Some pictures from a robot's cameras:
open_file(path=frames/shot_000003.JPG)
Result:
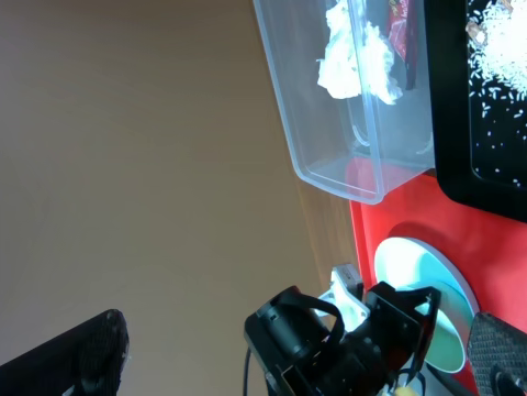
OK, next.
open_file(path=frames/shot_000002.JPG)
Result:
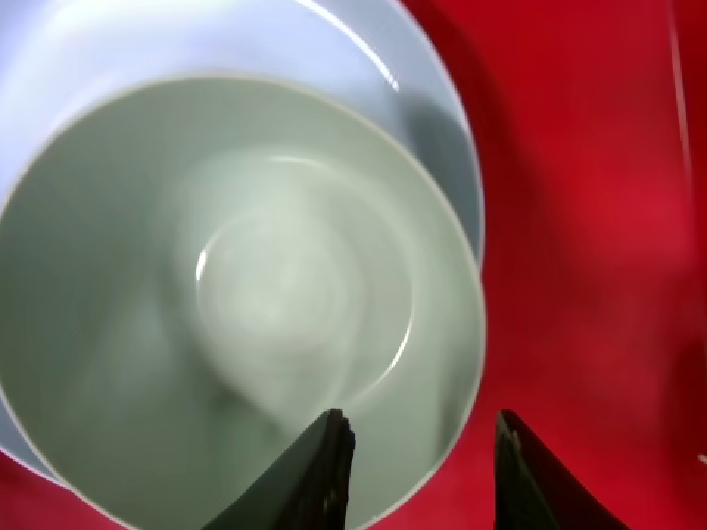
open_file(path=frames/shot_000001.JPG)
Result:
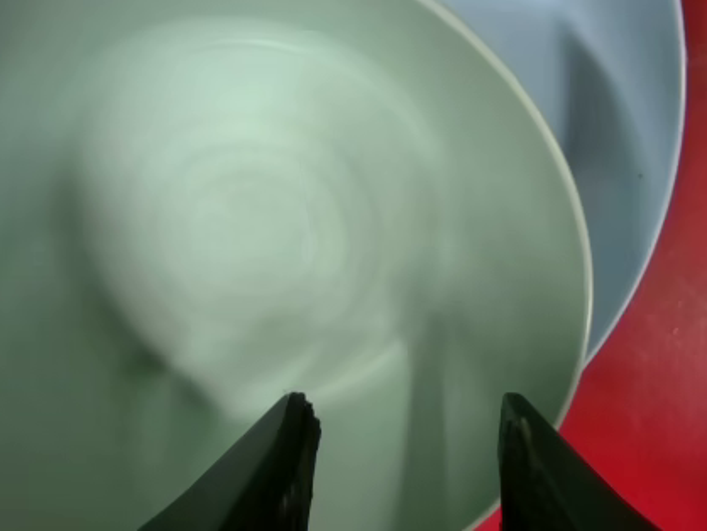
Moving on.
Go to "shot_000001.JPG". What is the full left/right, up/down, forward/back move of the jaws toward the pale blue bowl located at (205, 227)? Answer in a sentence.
In the tool frame, the pale blue bowl located at (205, 227) is offset from the fingertips by 4.7 centimetres left, 1.5 centimetres up and 4.6 centimetres forward.
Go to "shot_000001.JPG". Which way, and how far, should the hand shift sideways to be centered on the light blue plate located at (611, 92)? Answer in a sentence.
Measured sideways from the fingers, the position of the light blue plate located at (611, 92) is 4.5 centimetres right.
